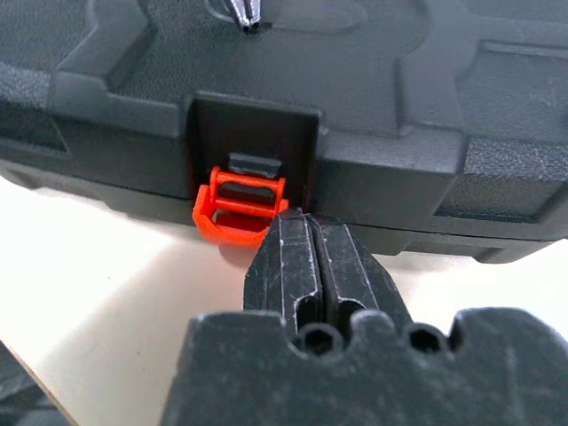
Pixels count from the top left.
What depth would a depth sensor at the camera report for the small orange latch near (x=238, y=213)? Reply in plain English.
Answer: The distance between the camera and the small orange latch near (x=238, y=213) comes out to 110 millimeters.
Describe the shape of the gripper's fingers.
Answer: They are wedge-shaped, narrowing toward the tips.
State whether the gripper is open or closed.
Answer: Closed, or nearly so
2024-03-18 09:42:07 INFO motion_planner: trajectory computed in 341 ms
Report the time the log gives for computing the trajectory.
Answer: 341 ms
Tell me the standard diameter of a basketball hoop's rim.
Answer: 18 inches (about 46 cm)
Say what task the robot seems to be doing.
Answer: Working a case's latch
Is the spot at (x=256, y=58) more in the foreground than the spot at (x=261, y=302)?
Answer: No.
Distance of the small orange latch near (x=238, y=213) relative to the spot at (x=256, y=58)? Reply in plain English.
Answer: The distance separating the spot at (x=256, y=58) and the small orange latch near (x=238, y=213) is roughly 46 millimeters.
